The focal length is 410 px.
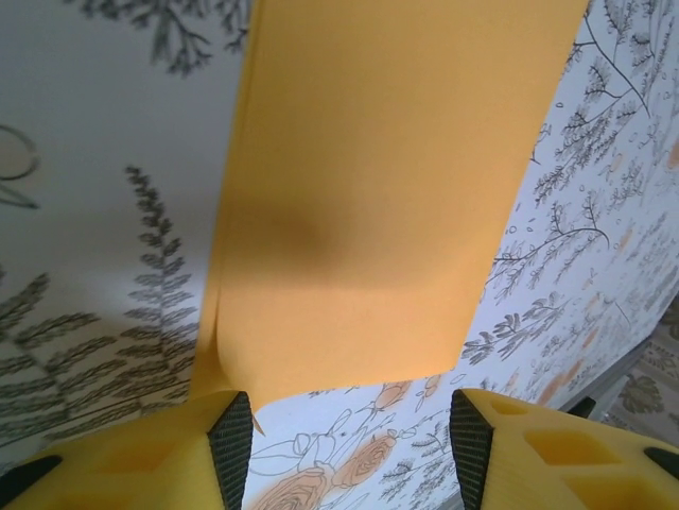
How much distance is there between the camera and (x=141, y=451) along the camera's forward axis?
0.070 m

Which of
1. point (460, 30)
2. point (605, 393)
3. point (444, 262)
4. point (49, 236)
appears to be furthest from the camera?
point (605, 393)

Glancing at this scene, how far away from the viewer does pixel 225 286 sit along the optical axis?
0.085 meters

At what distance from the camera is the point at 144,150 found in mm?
64

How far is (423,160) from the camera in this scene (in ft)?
0.338

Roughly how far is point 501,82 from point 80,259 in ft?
0.344

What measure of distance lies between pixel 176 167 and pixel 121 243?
0.016 meters

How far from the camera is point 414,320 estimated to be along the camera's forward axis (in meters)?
0.135

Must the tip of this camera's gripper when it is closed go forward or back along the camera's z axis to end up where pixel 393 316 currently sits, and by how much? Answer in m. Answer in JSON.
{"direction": "forward", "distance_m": 0.032}

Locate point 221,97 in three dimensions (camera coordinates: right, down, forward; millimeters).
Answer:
(-20, -26, 67)

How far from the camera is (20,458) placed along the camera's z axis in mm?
75

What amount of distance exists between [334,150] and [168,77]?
3.5 centimetres

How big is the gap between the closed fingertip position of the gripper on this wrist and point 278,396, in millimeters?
28

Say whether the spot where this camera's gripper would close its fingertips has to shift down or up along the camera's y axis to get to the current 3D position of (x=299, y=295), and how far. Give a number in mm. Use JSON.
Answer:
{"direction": "up", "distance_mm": 25}

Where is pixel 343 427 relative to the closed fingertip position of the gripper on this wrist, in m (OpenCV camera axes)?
(-0.002, 0.026, 0.051)

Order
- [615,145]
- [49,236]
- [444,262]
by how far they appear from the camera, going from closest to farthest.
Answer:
[49,236] → [444,262] → [615,145]

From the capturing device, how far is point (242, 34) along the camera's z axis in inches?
2.56

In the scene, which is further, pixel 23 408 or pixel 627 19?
pixel 627 19

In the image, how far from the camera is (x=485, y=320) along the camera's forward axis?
0.589 feet

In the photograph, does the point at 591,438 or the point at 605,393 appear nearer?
the point at 591,438

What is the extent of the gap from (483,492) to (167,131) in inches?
3.22

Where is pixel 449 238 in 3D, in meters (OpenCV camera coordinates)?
(0.032, -0.005, 0.125)

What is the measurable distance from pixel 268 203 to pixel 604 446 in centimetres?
7.1

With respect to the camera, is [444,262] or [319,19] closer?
[319,19]

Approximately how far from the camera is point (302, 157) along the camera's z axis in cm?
8.2

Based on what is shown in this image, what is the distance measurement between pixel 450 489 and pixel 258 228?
0.270m

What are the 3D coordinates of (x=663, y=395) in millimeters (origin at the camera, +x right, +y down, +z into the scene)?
(468, 204, 598)
